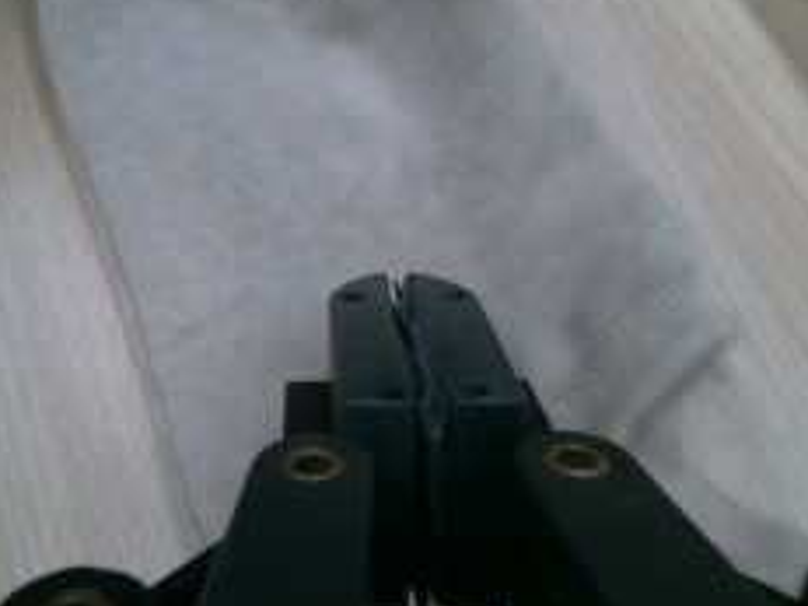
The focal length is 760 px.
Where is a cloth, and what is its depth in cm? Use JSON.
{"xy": [334, 131], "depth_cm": 13.8}
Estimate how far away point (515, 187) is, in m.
0.133
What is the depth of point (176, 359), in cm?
12.6
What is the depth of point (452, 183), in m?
0.134
